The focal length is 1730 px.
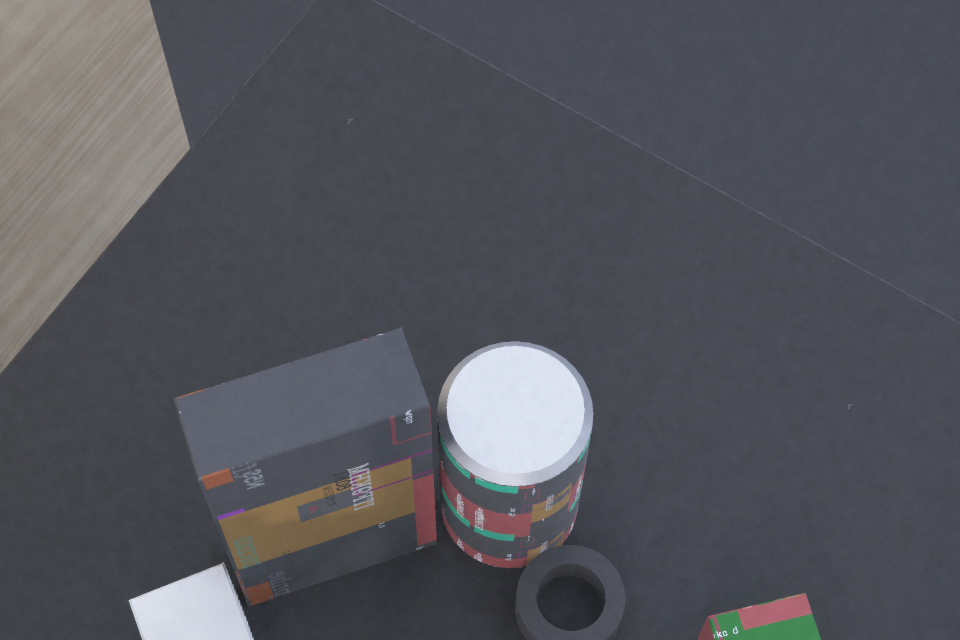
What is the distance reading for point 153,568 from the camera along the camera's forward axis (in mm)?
825

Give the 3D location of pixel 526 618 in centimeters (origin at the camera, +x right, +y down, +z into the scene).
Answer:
(2.1, 13.7, 79.7)

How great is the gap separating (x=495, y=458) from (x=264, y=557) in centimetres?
12.0

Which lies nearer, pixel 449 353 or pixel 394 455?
pixel 394 455

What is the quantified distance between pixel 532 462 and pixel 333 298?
0.206m

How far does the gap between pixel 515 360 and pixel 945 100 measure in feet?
4.122

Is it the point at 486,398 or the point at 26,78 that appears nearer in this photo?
the point at 486,398

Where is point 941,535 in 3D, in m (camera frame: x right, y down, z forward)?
(0.222, 0.104, 0.835)

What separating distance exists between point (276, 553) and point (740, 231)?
0.305 metres

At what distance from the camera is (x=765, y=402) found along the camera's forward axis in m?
0.864

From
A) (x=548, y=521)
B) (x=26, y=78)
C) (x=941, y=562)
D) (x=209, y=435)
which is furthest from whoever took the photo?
(x=26, y=78)

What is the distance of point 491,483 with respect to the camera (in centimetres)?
72.1

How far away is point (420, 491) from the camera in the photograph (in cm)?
75.7

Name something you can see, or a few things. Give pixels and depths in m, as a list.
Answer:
- box (316, 464): 0.688 m

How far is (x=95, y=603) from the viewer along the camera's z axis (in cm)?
81.8

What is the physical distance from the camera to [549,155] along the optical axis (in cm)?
92.5

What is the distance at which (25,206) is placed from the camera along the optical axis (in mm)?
1163

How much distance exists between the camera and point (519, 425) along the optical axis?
0.727m
